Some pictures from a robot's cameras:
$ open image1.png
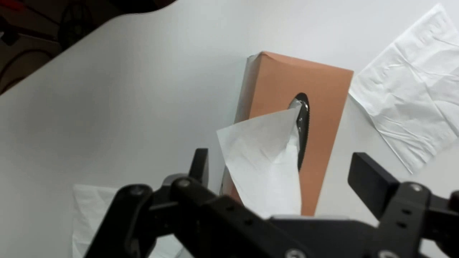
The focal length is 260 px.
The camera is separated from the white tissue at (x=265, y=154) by 12 in.
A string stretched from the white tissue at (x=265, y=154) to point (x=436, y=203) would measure 8 in.
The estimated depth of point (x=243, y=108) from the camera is 15 in.
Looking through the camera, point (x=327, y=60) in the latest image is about 17 in away.
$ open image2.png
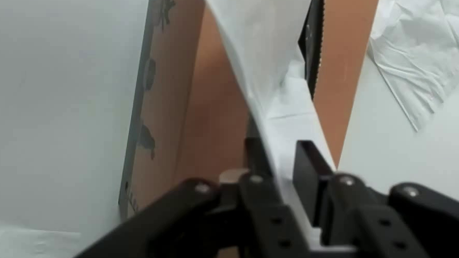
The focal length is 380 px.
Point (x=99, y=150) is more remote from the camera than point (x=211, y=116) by 4 in.
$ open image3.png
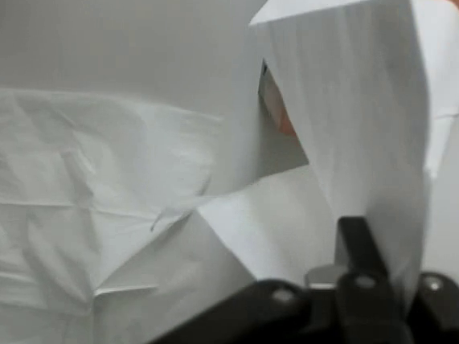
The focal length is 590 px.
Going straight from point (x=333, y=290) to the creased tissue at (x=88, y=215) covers 18 in.
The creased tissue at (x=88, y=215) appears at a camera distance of 22 in.
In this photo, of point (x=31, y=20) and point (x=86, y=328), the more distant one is point (x=86, y=328).
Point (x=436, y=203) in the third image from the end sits 4 in from the camera.
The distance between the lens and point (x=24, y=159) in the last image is 21 in.
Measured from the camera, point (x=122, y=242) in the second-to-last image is 4 in away.
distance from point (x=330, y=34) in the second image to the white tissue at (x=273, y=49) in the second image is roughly 3 in
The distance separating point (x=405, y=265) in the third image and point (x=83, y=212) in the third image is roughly 18 in.
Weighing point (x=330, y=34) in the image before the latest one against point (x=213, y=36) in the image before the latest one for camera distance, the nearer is point (x=213, y=36) in the image before the latest one.
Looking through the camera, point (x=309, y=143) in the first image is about 13 in away.
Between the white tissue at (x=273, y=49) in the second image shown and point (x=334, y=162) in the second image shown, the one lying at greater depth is point (x=334, y=162) in the second image shown.
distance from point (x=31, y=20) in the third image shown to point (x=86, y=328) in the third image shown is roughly 12 in
